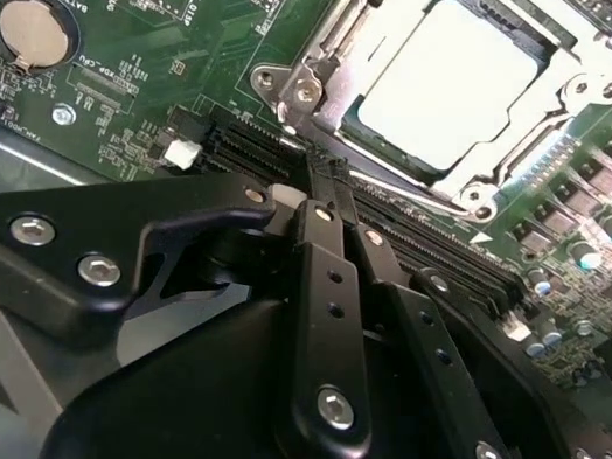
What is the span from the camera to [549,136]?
0.496 feet

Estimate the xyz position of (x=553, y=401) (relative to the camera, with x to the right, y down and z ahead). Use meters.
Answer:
(0.048, 0.033, 0.093)

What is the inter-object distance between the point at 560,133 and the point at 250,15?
10.8 cm

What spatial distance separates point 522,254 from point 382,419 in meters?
0.136

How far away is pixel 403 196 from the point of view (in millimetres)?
170

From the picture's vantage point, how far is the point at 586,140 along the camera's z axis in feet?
0.517

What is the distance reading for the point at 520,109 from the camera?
0.144 m

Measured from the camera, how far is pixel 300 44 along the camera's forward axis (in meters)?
0.138

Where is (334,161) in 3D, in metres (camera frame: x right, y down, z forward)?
(0.010, -0.023, 0.157)

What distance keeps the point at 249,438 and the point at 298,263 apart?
4.0 centimetres

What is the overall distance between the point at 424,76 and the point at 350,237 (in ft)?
0.177

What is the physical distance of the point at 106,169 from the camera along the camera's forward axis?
0.537 feet

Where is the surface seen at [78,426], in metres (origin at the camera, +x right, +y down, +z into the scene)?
(-0.026, 0.023, 0.053)

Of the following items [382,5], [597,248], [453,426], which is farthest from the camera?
[597,248]

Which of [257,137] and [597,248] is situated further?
[597,248]

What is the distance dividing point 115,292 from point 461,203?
0.131 m

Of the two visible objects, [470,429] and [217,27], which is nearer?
[470,429]

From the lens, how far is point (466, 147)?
5.99 inches

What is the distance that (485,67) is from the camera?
13.5 centimetres

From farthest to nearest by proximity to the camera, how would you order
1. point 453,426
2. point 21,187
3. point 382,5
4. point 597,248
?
point 597,248 → point 21,187 → point 382,5 → point 453,426

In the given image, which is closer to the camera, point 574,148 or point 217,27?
point 217,27

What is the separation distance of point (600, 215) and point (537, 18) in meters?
0.083

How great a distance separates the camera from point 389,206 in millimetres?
172
